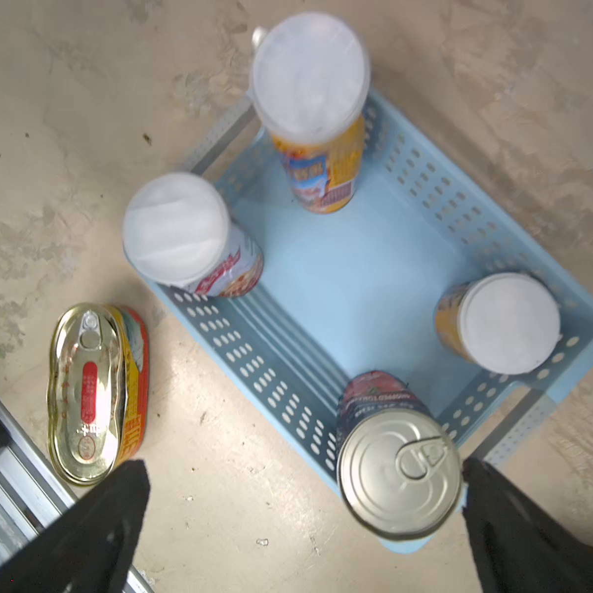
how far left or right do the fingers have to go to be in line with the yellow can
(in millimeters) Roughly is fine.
right 138mm
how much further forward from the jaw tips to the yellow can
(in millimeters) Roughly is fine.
140mm
